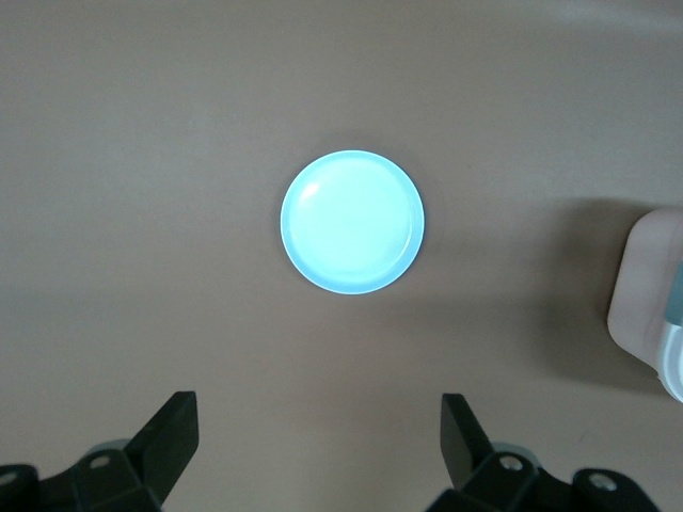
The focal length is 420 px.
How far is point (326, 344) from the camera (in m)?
0.575
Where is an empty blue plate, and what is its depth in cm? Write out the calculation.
Position in the image: (353, 220)
Edge pixels: (280, 222), (424, 222)
Size in pixels = 424 − 280 = 144 px
Actual size ≈ 18.7 cm
Depth = focal length × actual size / size in pixels = 420 × 18.7 / 144 = 54.5 cm
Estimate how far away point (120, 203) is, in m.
0.550
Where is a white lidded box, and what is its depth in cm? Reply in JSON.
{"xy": [648, 308], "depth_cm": 47.3}
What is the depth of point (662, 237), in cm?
47.4
